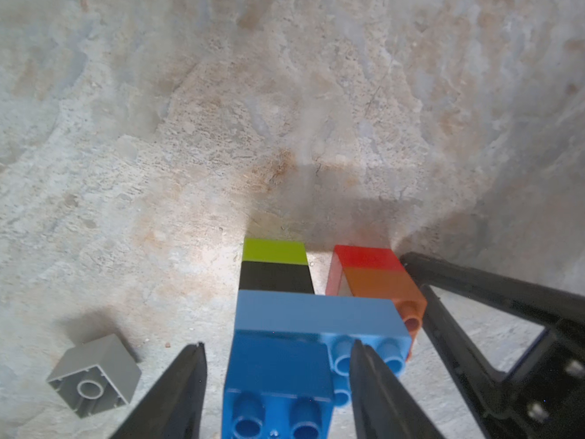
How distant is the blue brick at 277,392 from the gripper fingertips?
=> 1.5 centimeters in a straight line.
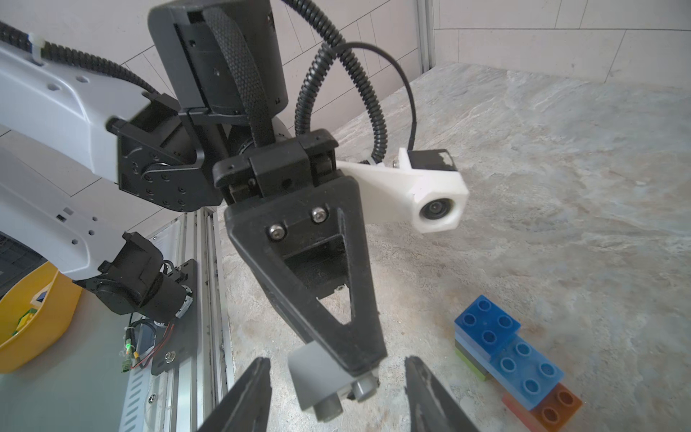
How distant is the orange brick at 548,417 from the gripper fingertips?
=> 18.5 centimeters in a straight line.
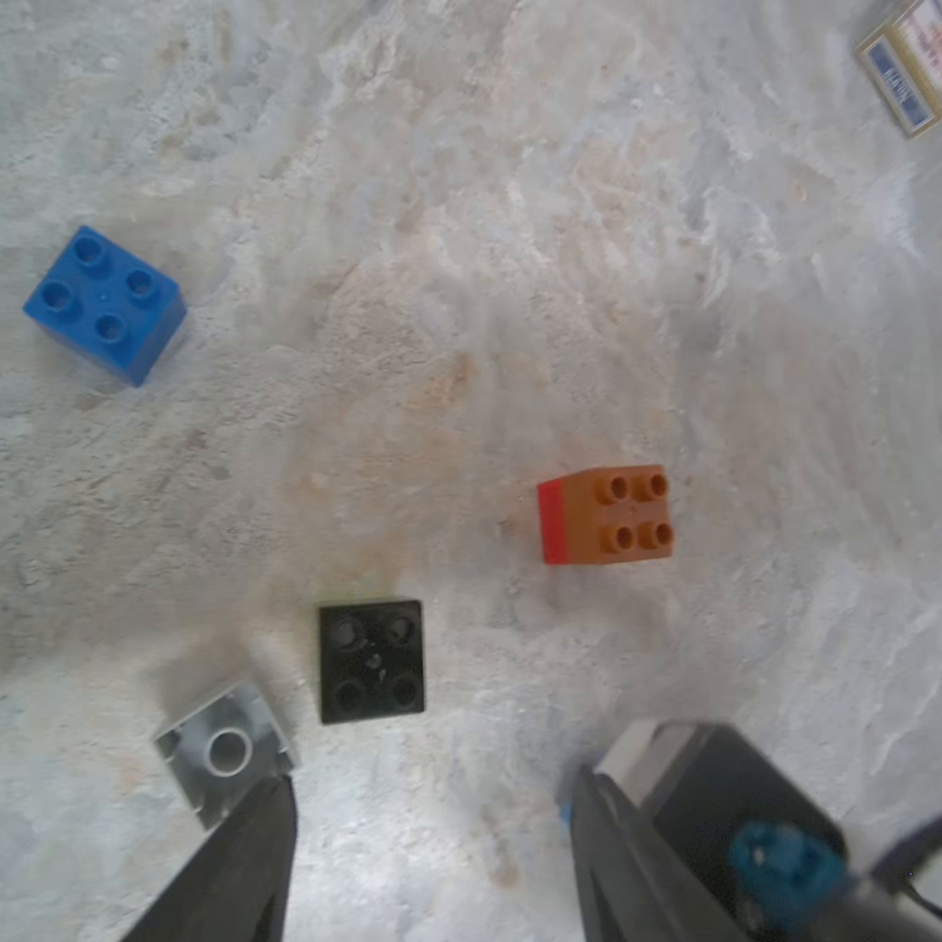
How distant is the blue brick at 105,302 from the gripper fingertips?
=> 15.7 centimeters in a straight line.
